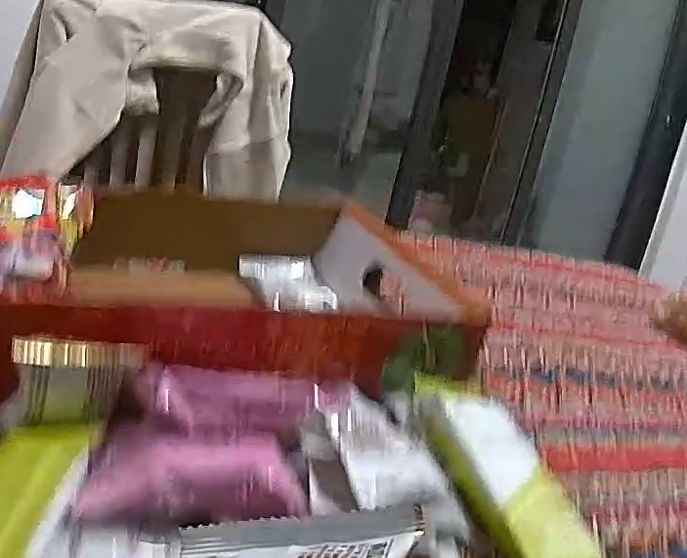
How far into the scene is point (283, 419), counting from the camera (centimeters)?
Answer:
Somewhere near 31.0 cm.
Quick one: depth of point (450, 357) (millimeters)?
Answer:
It's 434 mm away.
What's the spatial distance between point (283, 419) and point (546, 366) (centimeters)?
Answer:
That's roughly 32.6 cm.
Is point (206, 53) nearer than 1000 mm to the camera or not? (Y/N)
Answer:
N
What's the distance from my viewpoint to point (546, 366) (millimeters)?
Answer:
It's roughly 575 mm from the lens.
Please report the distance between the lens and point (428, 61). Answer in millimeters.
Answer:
It's roughly 2281 mm from the lens.
